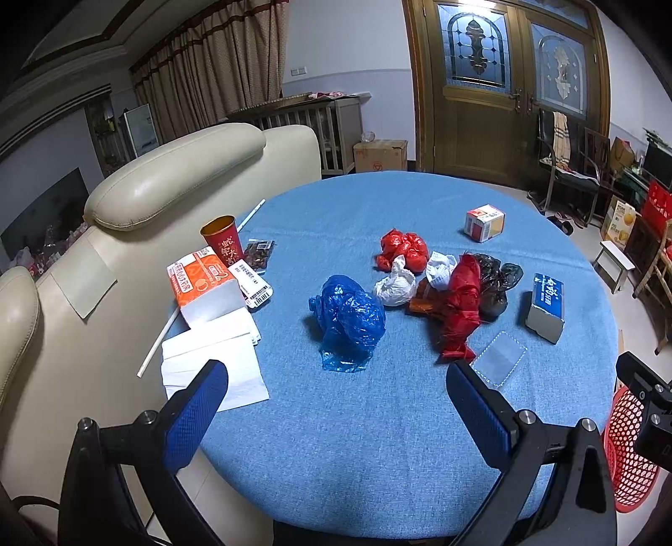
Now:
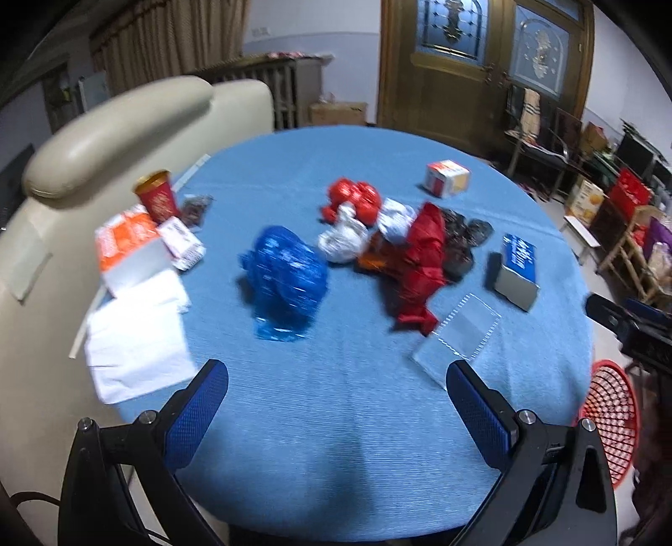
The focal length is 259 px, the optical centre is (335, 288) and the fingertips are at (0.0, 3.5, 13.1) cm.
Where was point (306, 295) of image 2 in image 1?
[367, 334]
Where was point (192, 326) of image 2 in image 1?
[264, 357]
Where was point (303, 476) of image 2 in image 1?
[356, 482]
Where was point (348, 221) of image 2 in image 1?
[400, 271]
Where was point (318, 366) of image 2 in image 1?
[375, 392]
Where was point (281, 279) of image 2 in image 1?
[347, 321]
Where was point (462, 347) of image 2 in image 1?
[495, 376]
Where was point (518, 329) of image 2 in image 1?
[545, 359]
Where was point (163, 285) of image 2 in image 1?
[238, 321]
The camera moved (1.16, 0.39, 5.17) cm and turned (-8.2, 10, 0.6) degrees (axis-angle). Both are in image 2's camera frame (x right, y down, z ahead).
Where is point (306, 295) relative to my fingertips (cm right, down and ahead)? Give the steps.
Match in image 1: (367, 334)
Lens distortion: small
With the camera's turn undone = (367, 334) rotated by (8.2, -10, -0.6) degrees = (322, 296)
Disparity in x = 322 − 306 = 16 px
Pixels from centre = 322 − 335 = -13 px
Depth = (focal length × move right − pixels from centre × move ahead) ÷ disparity = (259 × 1.16 − (-13) × 5.17) ÷ 16 = (300.44 − (-67.21)) ÷ 16 = 367.65 ÷ 16 = 23.0 cm
Right of the camera = (x − centre x) × depth ÷ focal length = (306 − 335) × 23.0 ÷ 259 = -2.6 cm
Down from the camera = (y − centre y) × depth ÷ focal length = (295 − 288) × 23.0 ÷ 259 = 0.6 cm
Offset = (right, down, depth) − fingertips = (-2.6, 0.6, 23.0) − (0.0, 3.5, 13.1) = (-2.6, -2.9, 9.9) cm
Between the fingers? no
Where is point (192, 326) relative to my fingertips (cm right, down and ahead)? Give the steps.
Match in image 1: (264, 357)
Lens distortion: too large to triangulate
Estimated depth ≈ 24.6 cm
Right of the camera ≈ -15.3 cm
Down from the camera ≈ 4.0 cm
Offset = (right, down, depth) − fingertips = (-15.3, 4.0, 24.6) − (0.0, 3.5, 13.1) = (-15.3, 0.5, 11.5) cm
Between the fingers? no
